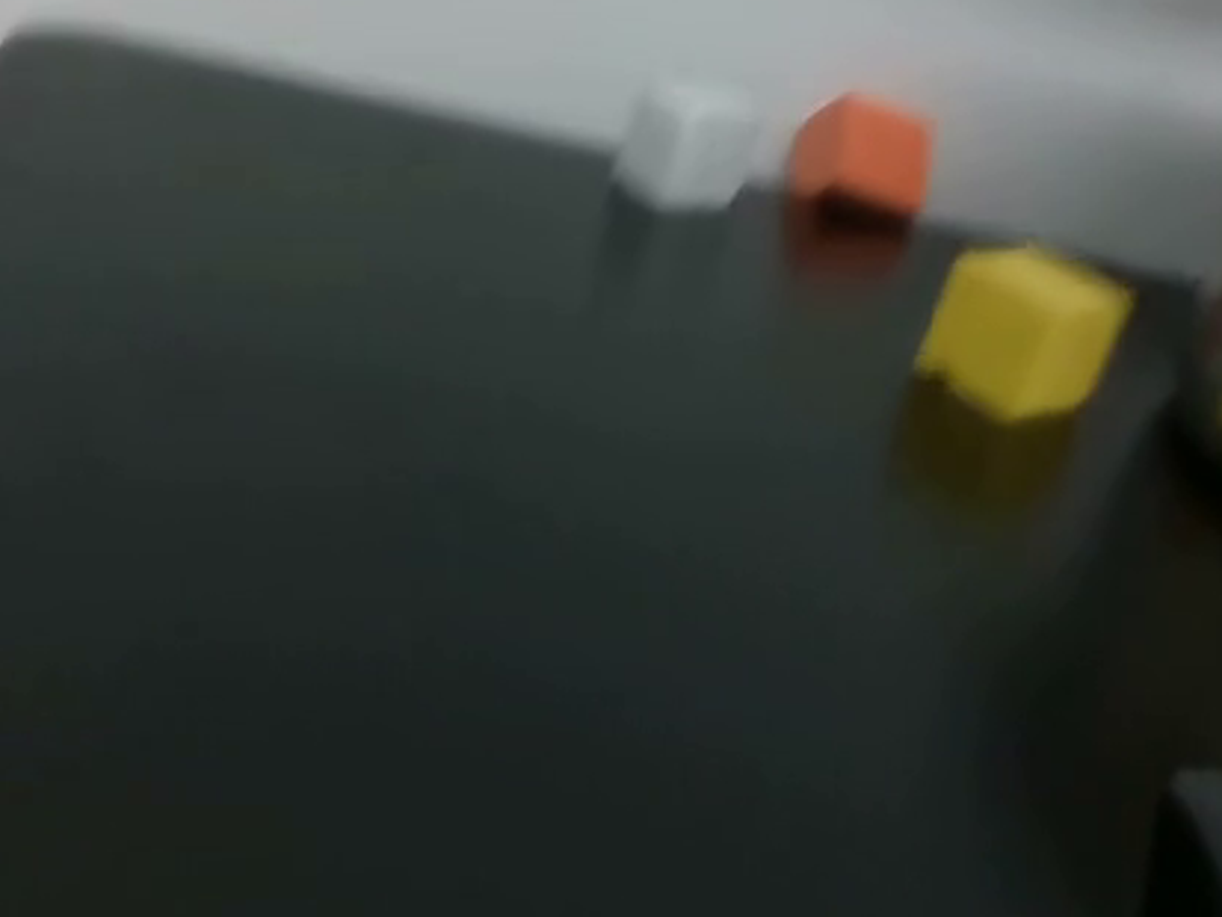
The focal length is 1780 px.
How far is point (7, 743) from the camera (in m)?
0.27
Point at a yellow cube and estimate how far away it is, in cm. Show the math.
Location: (1025, 329)
Endpoints: (941, 301), (1102, 369)
Apparent size = sqrt((1102 - 941)^2 + (369 - 301)^2) = 175 px
True size: about 5.0 cm
Distance from the camera = focal length * true size / apparent size = 1780 * 5.0 / 175 = 50.9 cm
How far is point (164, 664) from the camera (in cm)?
29.8
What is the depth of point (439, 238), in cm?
51.1
